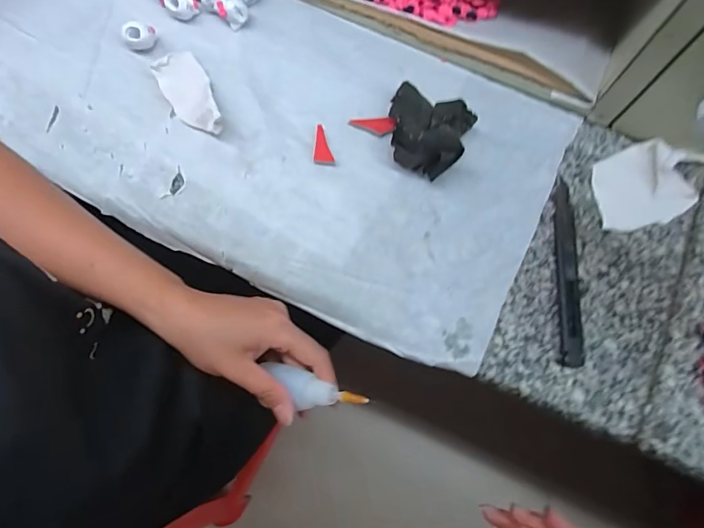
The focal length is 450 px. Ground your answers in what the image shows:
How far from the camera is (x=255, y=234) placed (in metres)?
0.343

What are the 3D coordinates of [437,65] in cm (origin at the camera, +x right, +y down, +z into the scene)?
(7.4, -17.1, 38.9)

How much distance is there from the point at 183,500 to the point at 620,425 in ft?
1.233

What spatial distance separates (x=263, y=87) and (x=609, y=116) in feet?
0.937

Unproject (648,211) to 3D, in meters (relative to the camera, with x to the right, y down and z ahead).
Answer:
(0.233, -0.041, 0.354)

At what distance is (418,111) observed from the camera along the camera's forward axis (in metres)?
0.345

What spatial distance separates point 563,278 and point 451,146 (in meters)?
0.127

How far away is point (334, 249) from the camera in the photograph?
0.340 m

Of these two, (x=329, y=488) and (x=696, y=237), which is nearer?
(x=696, y=237)

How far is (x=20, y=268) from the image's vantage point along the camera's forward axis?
24.3cm

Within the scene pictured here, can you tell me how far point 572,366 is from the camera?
1.031 feet

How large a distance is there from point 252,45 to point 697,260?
0.405 m

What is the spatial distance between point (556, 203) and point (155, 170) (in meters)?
0.317

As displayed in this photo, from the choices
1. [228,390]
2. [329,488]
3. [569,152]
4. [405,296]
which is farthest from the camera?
[329,488]

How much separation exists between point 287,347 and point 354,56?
0.255 meters

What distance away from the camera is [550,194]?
14.00 inches

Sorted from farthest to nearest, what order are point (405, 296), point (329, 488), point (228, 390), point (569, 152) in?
point (329, 488), point (228, 390), point (569, 152), point (405, 296)

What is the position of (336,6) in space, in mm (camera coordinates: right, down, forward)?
(-14, -224, 392)

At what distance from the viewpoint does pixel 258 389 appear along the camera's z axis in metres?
0.295

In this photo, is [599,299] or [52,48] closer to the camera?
[599,299]

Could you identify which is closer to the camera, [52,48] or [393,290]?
[393,290]

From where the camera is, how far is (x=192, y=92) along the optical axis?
370 millimetres

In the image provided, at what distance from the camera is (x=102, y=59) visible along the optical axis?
15.08 inches
